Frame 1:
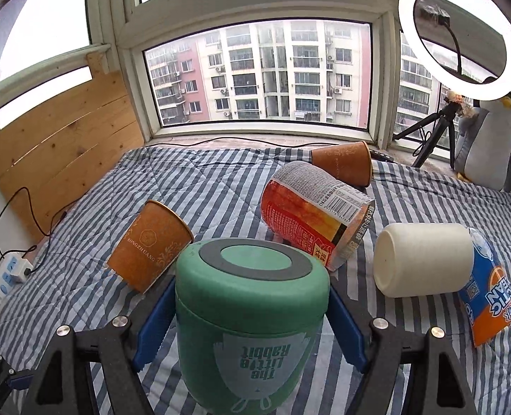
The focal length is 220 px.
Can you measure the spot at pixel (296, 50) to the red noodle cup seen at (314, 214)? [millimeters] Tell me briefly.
Around 461 mm, point to point.
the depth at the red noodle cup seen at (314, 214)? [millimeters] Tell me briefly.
Somewhere near 183 mm.
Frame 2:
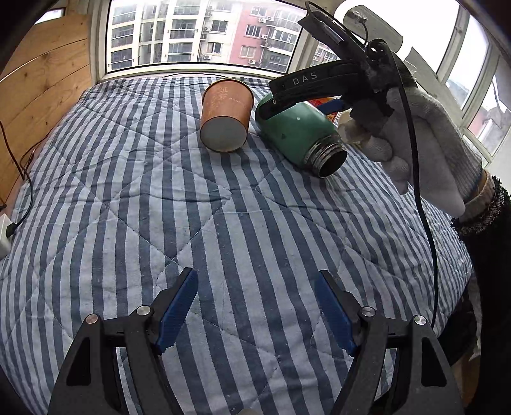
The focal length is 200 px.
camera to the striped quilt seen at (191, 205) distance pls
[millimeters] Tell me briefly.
Roughly 167 mm from the viewpoint.
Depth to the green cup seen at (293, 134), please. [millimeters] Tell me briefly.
I'd estimate 208 mm.
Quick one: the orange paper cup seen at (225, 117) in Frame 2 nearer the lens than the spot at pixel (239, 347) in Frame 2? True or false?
False
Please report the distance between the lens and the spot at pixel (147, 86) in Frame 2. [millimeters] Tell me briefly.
About 309 mm.
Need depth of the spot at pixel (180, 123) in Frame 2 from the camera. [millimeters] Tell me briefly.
Maybe 243 mm.
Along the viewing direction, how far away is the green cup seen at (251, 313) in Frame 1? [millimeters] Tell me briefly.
68 mm, roughly.
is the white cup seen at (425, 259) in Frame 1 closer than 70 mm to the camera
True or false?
False
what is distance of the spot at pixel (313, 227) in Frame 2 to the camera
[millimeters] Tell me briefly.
It's about 185 mm away.
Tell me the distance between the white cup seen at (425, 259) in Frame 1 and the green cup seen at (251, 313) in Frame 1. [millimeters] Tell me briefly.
Roughly 165 mm.
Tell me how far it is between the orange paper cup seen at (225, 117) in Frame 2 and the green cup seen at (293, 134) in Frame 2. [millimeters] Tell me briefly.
Just about 80 mm.
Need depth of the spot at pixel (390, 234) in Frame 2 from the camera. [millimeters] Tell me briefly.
I'd say 207 mm.
